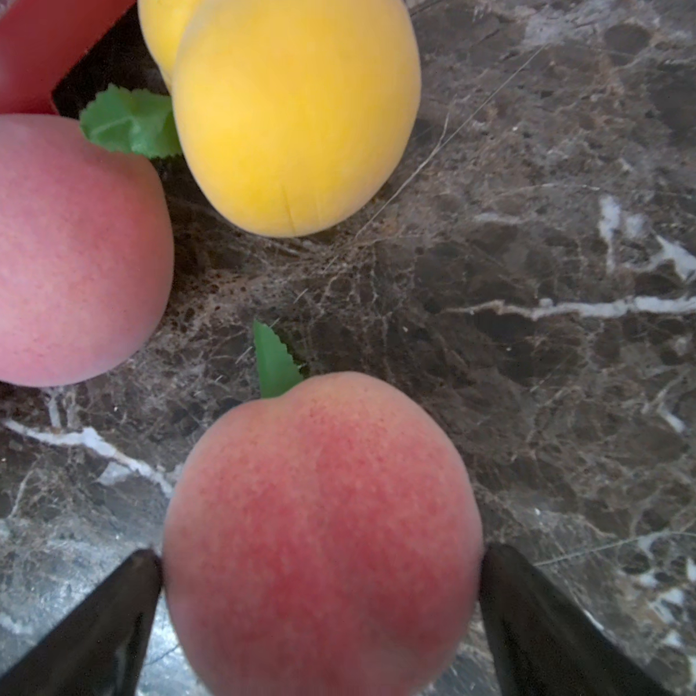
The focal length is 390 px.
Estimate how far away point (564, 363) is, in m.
0.146
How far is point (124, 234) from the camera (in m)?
0.111
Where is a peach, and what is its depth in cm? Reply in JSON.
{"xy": [323, 540], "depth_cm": 7.8}
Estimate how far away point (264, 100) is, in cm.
9.1
